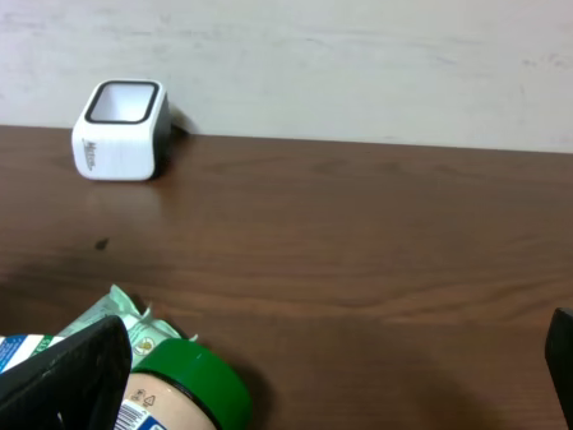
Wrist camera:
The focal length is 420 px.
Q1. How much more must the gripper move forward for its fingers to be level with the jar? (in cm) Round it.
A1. ~7 centimeters

